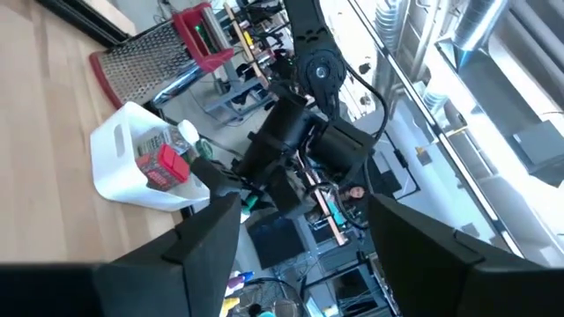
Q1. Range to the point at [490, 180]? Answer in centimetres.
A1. Its depth is about 345.0 centimetres.

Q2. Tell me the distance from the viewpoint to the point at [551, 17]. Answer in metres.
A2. Somewhere near 2.276 metres.

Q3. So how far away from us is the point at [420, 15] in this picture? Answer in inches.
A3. Approximately 136.2 inches.

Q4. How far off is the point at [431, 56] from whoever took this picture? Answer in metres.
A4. Maybe 3.437 metres.

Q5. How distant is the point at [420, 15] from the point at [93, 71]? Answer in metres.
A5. roughly 3.906 metres

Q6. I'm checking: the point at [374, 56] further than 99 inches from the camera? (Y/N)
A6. Y.

